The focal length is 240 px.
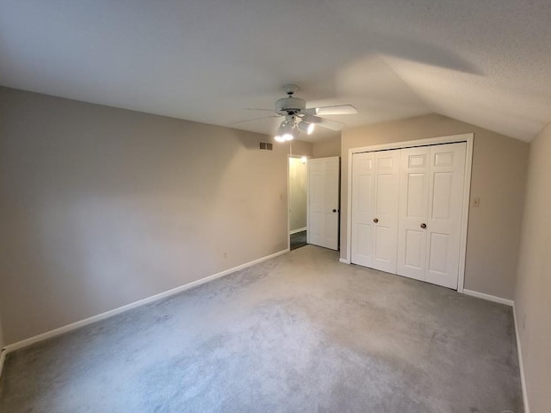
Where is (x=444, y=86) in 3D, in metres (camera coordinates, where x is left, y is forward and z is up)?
(-1.24, 1.77, 0.89)

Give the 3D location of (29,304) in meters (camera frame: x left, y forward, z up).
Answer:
(2.45, 2.38, -0.98)

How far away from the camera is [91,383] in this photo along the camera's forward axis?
191 centimetres

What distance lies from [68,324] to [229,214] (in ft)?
7.79

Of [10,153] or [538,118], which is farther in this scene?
[10,153]

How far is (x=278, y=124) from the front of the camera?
3794 mm

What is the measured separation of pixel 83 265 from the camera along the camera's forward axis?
2.66 metres

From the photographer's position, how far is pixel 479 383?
1.83 metres

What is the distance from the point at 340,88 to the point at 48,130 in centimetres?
291

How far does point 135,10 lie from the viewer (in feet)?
4.00

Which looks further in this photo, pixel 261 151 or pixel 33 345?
pixel 261 151

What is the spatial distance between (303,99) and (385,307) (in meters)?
2.60

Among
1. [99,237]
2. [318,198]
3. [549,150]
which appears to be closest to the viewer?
[549,150]

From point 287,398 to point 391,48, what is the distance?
243cm

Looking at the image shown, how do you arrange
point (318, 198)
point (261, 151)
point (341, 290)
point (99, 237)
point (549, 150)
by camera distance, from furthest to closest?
point (318, 198)
point (261, 151)
point (341, 290)
point (99, 237)
point (549, 150)

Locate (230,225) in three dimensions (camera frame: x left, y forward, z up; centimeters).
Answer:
(78, 410, -33)

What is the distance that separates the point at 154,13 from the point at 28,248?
2.53 metres

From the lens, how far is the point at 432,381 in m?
1.85

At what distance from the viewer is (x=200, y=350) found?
7.36 ft

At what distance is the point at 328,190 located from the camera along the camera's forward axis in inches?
209

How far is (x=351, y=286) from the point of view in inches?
137

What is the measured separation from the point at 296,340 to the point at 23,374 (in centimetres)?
235

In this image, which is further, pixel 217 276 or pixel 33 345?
pixel 217 276
